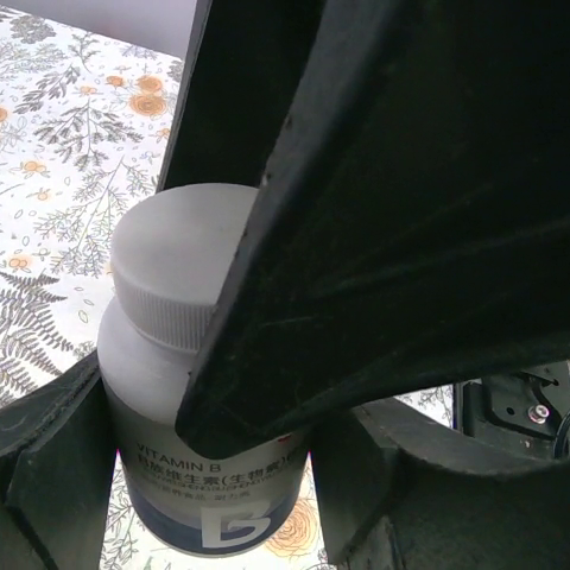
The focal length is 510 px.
Euclidean distance, fingertips → the white ribbed cap?
6 cm
The white bottle — depth?
11 cm
